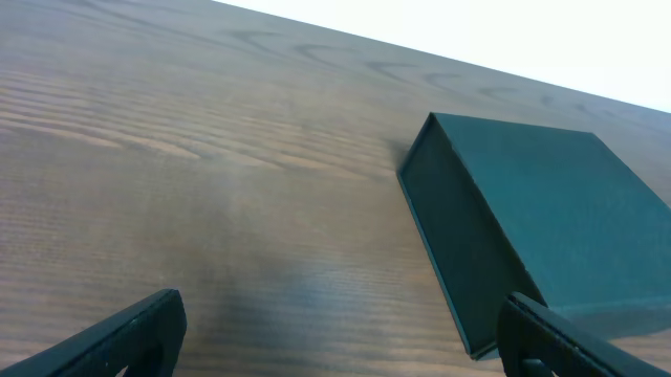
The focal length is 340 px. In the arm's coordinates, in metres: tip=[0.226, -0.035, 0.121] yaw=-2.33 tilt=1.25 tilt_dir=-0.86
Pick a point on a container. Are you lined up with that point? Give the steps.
Container: pixel (535, 219)
Where the gripper would land if lowered straight down: below the picture
Offset right in the picture: about 0.158 m
Offset up in the picture: about 0.108 m
Picture right, in the arm's axes = (cos(yaw), sin(yaw)) = (cos(-2.33), sin(-2.33)) = (-0.688, -0.725)
Picture up, in the arm's axes = (-sin(yaw), cos(yaw)) = (0.725, -0.688)
Move = offset right * picture right + offset up * picture up = 0.158 * (-0.688, -0.725) + 0.108 * (0.725, -0.688) = (-0.030, -0.189) m
Goal = tip + move = (0.226, -0.035) + (-0.030, -0.189) = (0.196, -0.224) m
Distance to move = sqrt((-0.030)^2 + (-0.189)^2) = 0.191 m
Lined up (within 0.02 m)? 0.191 >= 0.02, so no
